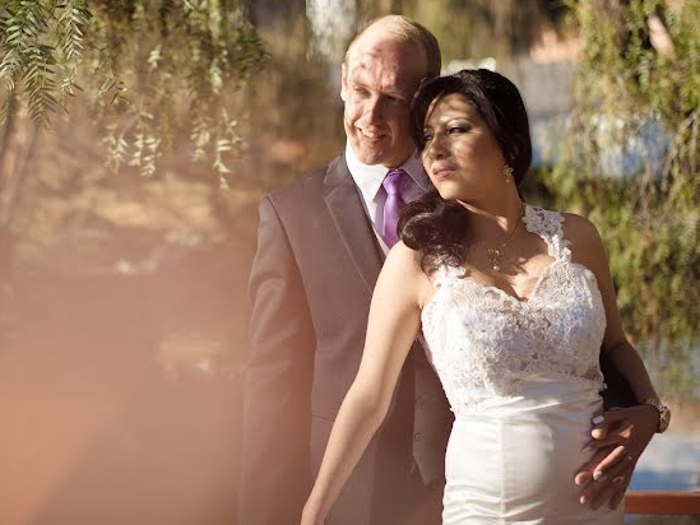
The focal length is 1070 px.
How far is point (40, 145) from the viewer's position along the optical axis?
8900 mm

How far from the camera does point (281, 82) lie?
31.3 ft

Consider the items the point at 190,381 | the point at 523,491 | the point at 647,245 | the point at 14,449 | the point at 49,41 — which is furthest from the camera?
the point at 190,381

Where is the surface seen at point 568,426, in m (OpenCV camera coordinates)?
(0.38, 0.29, 1.91)

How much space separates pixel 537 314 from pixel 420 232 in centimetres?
25

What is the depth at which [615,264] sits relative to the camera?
5005mm

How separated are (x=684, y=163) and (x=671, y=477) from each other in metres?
3.61

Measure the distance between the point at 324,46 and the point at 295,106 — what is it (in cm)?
262

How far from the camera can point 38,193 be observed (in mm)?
9551

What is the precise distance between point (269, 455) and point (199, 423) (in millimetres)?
6062

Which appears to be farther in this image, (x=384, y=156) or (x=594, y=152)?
(x=594, y=152)

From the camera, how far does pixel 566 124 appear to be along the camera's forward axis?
5078mm

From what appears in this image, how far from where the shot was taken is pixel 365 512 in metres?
2.12

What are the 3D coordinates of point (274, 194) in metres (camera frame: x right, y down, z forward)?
(-0.16, -0.15, 2.30)

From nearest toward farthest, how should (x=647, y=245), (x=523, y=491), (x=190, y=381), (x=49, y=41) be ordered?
(x=523, y=491)
(x=49, y=41)
(x=647, y=245)
(x=190, y=381)

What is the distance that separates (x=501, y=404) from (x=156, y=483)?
5.34 metres

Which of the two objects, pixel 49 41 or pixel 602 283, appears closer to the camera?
pixel 602 283

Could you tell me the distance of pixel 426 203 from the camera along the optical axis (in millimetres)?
1936

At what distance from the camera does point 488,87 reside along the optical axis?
1900mm

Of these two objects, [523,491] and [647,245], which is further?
[647,245]

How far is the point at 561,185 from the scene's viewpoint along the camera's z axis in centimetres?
517

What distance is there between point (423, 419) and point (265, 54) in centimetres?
168

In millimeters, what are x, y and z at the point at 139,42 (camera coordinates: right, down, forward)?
(-730, -764, 3654)
